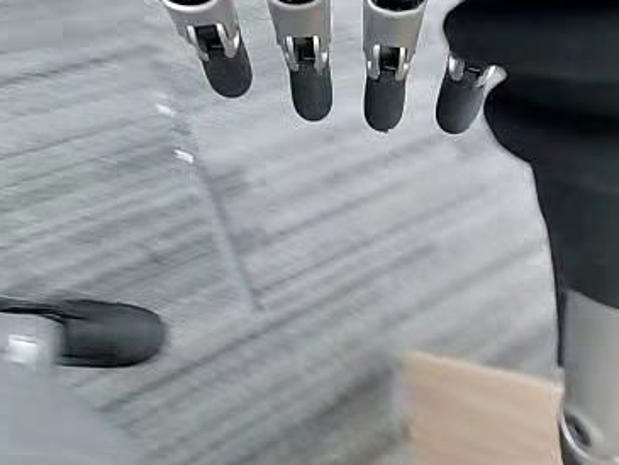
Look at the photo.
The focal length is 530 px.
Report the depth value at the surface at <70, 255>. Round it. Say it as you would aloud.
twenty-one inches
How far away does the surface at <418, 362> sit from the point where this was shot? Round it. Say it as you would aloud.
twenty-three inches
For this image, determine the depth of the surface at <474, 235>. Round it. Say it as you would aloud.
twenty-eight inches
How much distance lies between the surface at <426, 241> and the surface at <474, 235>, point to point? Round it. Say it as you would aloud.
three inches
How far does the surface at <426, 241> lie from the point of view of this shot? Round it. Say it as you would aloud.
twenty-seven inches
Need the farther of the surface at <336, 252> and the surface at <139, 284> from the camera.
the surface at <336, 252>
What's the distance from my viewpoint to the surface at <450, 153>? Round it. Say it as you would aloud.
twenty-eight inches
